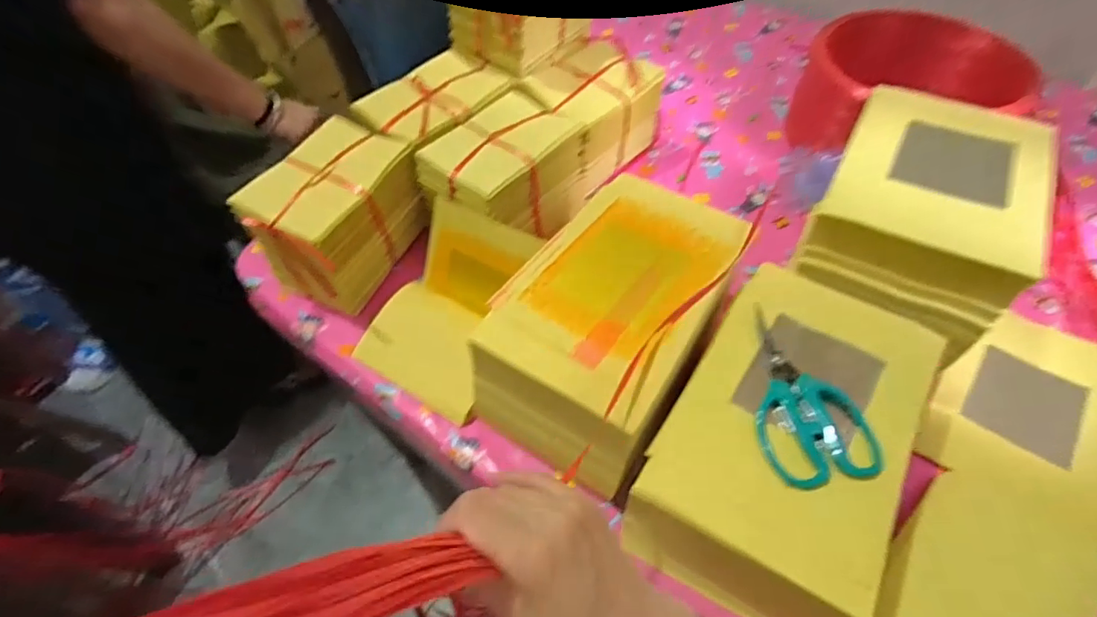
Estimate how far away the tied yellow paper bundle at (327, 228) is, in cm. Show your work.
Edges: (267, 259), (413, 144)
True span ≈ 22.0 cm
Span in the image = √((413 - 267)² + (259 - 144)²) = 186 px
Focal length ≈ 520 px
Depth = focal length · true span / span in the image = 520 · 22.0 / 186 = 61.5 cm
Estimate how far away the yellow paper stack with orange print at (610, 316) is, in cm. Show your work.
Edges: (665, 188), (528, 450)
True span ≈ 28.6 cm
Span in the image = √((665 - 528)² + (450 - 188)²) = 296 px
Depth = focal length · true span / span in the image = 520 · 28.6 / 296 = 50.2 cm
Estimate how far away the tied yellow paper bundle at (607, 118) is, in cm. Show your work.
Edges: (569, 43), (636, 157)
True span ≈ 18.2 cm
Span in the image = √((636 - 569)² + (157 - 43)²) = 132 px
Depth = focal length · true span / span in the image = 520 · 18.2 / 132 = 71.7 cm
